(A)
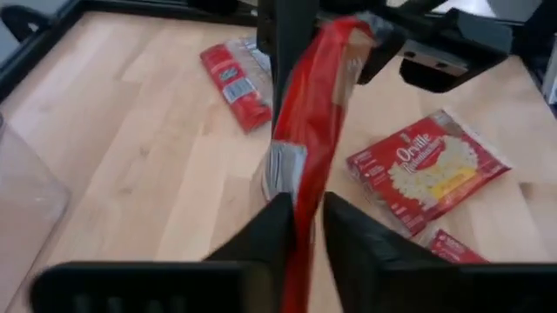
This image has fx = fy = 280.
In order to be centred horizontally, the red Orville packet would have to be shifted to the left.
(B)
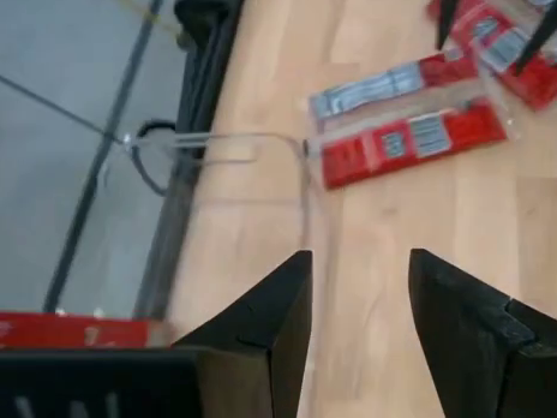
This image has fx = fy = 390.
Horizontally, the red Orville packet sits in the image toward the right.
